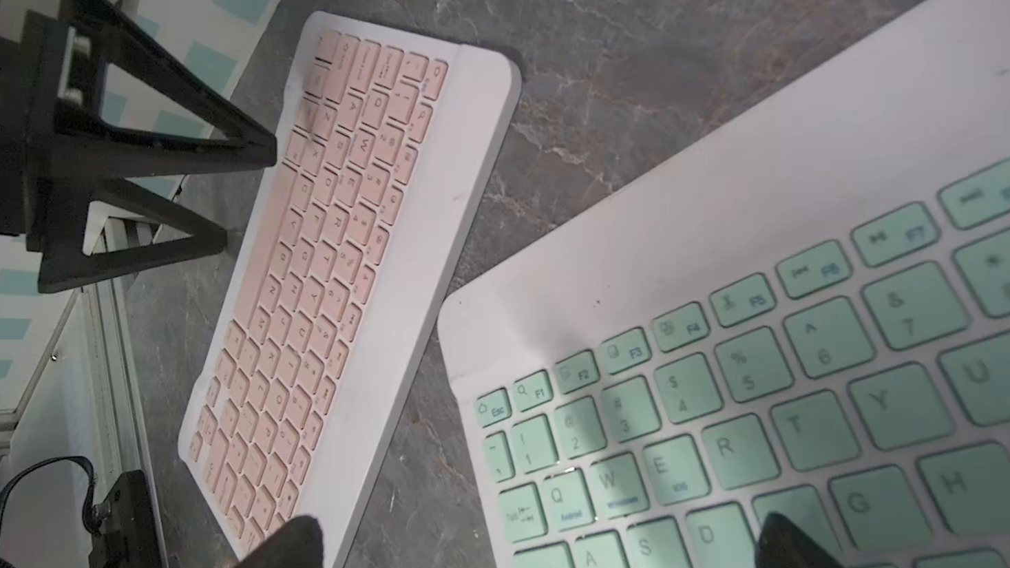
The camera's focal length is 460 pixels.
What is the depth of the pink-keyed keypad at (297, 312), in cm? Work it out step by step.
True size ≈ 23.5 cm
Edges: (230, 530), (382, 43)
Size in the image = √((382 - 230)² + (530 - 43)²) = 510 px
Depth = focal length · true size / size in the image = 460 · 23.5 / 510 = 21.2 cm
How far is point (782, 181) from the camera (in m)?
0.117
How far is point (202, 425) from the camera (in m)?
0.260
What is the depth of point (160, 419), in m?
0.301
